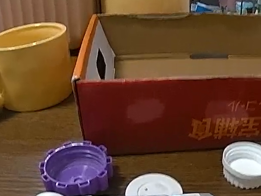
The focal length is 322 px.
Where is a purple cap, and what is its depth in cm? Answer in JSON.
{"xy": [75, 170], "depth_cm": 24.9}
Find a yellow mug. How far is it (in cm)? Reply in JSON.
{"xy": [24, 69], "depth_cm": 31.5}
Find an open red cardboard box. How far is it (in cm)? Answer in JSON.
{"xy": [230, 116], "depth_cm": 25.6}
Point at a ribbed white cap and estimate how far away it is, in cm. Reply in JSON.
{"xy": [247, 165], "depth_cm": 24.1}
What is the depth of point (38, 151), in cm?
28.4
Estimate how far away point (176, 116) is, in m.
0.25
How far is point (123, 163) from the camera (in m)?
0.27
